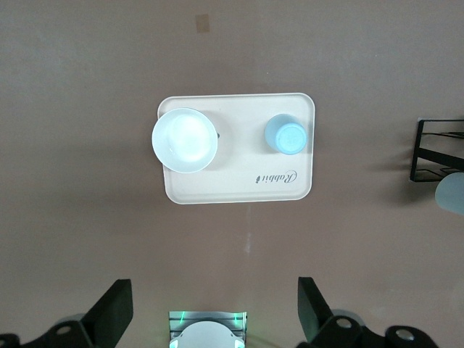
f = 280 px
How far forward, along the gripper's axis, is the white bowl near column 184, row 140 from the tips of the jaws? -> 15.5 inches
How far forward, along the gripper's axis, is the light blue cup from the tips of the jaws? -> 12.7 inches
How far forward, along the gripper's axis, is the tray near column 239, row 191 from the tips of the jaws? -> 17.2 inches
If I wanted my jaws lined up with the light blue cup, how far would I slide sideways? -> 3.8 inches to the right
In this wrist-cam shot, is the white bowl on the left or the right side of the fingers? -> left
How far to the left or right of where the gripper is pointing is the tray? -> 0.8 inches to the right
